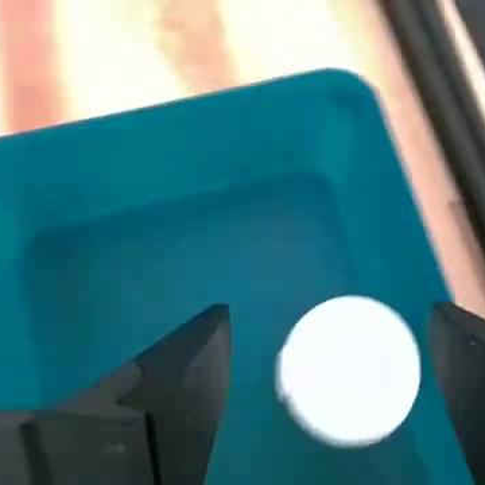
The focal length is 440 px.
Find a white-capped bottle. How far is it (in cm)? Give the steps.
Position in the image: (349, 369)
Endpoints: (309, 432), (391, 309)
Apparent span = √((391 - 309)² + (432 - 309)²) = 148 px
Physical span ≈ 4.8 cm
Depth = focal length × physical span / apparent span = 440 × 4.8 / 148 = 14.3 cm
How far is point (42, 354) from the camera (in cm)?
20.3
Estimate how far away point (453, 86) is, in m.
0.23
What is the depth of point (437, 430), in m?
0.18
